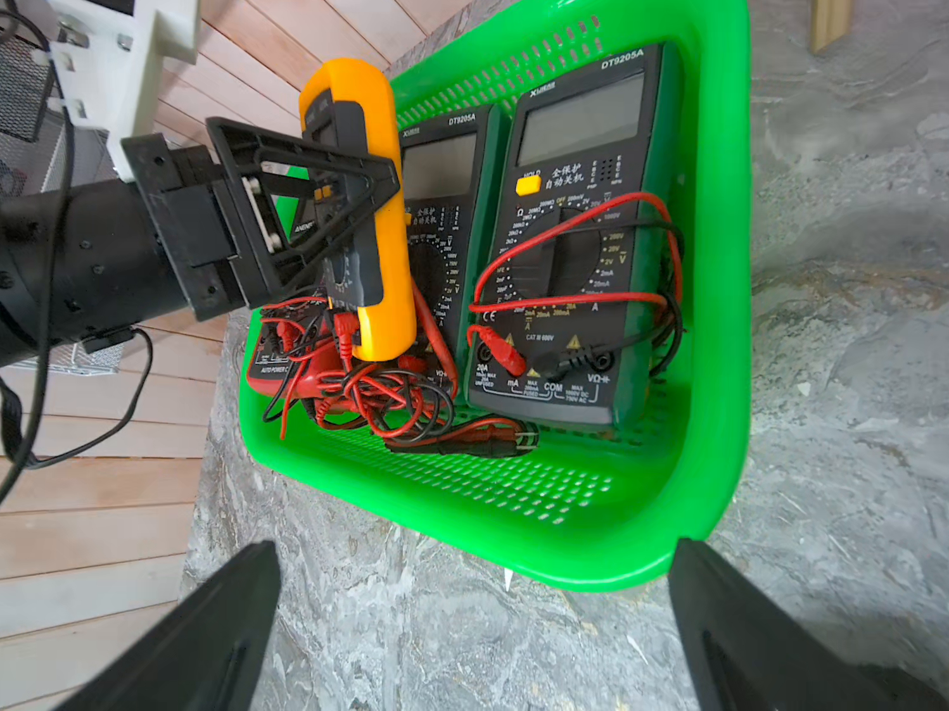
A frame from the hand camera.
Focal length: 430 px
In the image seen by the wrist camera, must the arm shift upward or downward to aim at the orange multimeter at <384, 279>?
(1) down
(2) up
2

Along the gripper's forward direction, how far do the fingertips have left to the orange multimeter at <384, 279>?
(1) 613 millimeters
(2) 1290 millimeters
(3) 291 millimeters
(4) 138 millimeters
4

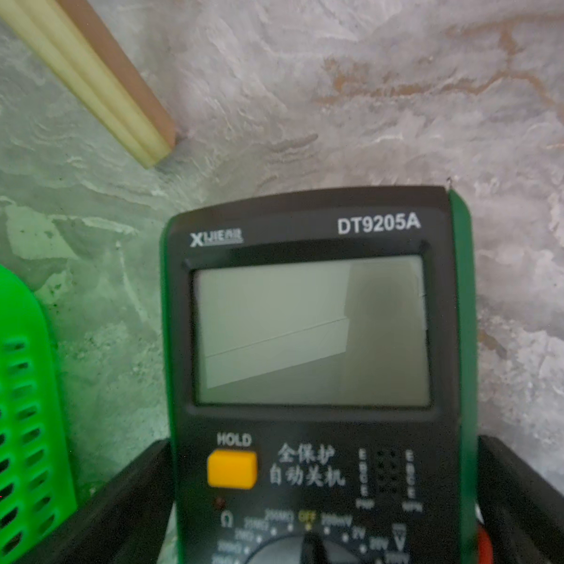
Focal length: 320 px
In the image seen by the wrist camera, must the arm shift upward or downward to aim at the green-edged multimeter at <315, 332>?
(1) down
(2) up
2

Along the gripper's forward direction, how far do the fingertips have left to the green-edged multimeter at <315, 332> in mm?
5 millimeters

